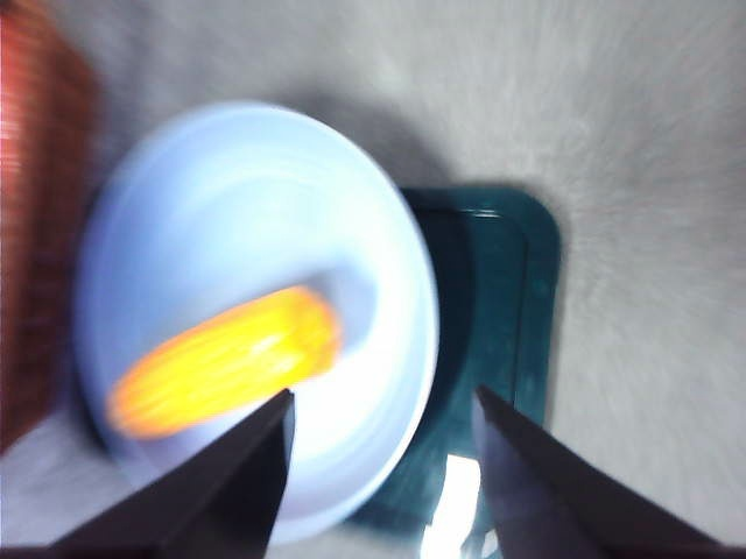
Q1. How far must the jaws travel forward to reach the level of the corn at (229, 359)?
A1. 9.7 centimetres

Q2. Is the corn at (229, 359) sitting left or right of the fingertips?
A2. left

